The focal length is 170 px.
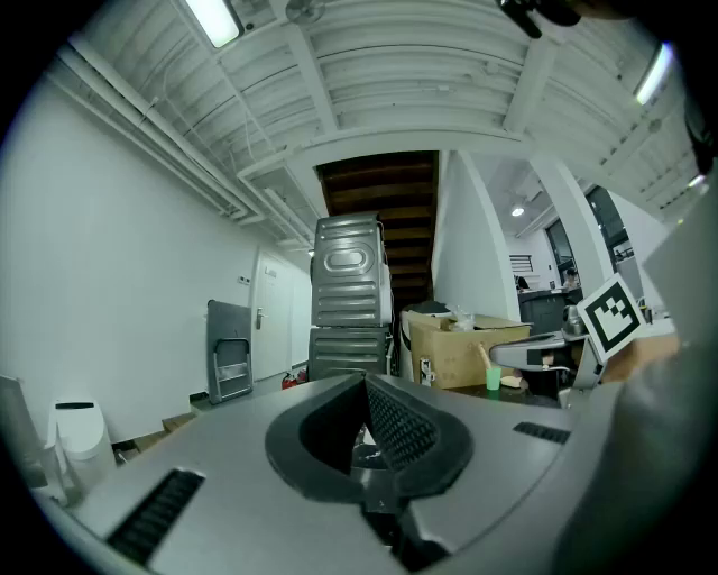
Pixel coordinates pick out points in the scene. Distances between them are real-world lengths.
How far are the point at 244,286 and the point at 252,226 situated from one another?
37.35 inches

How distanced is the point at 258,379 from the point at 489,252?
10.180 ft

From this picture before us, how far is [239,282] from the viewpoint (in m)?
2.009

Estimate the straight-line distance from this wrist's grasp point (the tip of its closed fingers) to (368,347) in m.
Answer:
0.952

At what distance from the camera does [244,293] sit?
208.0 cm

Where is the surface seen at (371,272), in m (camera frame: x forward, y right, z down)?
(1.102, 0.062, -0.113)

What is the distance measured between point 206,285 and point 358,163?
2.137m

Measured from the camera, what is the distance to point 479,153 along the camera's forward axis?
133.2 centimetres

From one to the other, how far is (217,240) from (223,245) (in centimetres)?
11.3

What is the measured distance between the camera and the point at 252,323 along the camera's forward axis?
2180 millimetres

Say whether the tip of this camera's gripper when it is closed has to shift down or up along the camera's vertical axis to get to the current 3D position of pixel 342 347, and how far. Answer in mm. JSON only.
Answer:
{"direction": "down", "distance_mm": 313}

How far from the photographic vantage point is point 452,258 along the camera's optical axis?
5.655 feet

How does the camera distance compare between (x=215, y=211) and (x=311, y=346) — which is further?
(x=215, y=211)

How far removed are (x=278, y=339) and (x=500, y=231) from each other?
325.6 cm

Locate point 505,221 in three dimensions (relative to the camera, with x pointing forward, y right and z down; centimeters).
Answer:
(247.6, 265.0, -126.1)

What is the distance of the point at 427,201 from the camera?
1752 millimetres

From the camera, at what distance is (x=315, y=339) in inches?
42.21

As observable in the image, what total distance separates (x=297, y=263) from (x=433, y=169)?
3.047m

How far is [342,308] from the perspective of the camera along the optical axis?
1.082 metres

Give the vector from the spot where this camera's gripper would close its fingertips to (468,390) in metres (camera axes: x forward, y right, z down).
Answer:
(0.499, 0.456, 0.388)

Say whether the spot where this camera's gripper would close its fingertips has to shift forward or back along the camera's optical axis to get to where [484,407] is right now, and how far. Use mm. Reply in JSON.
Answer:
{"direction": "back", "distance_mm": 57}

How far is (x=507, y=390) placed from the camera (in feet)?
1.684

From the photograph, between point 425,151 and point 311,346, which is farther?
point 425,151

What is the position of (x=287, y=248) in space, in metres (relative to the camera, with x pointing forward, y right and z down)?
(3.007, -1.411, -0.773)

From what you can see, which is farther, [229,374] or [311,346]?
[229,374]

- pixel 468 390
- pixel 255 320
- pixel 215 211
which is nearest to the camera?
pixel 468 390

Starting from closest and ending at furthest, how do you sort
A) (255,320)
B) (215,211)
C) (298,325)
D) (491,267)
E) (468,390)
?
1. (468,390)
2. (491,267)
3. (215,211)
4. (255,320)
5. (298,325)
